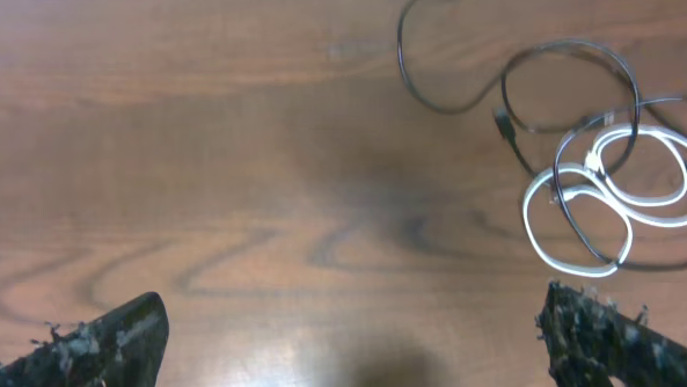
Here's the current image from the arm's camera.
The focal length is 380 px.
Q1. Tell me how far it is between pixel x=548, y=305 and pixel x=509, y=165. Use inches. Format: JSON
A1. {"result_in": 13.7}

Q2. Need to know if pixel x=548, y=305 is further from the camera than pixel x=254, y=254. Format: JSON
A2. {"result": false}

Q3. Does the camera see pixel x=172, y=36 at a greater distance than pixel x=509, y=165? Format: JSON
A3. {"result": true}

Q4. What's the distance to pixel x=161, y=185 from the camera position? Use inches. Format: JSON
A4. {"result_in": 16.2}

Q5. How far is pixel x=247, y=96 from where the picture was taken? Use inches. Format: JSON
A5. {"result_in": 17.6}

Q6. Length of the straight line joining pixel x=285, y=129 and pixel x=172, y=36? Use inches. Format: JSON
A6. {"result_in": 8.2}

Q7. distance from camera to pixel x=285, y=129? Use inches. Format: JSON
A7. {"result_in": 17.0}

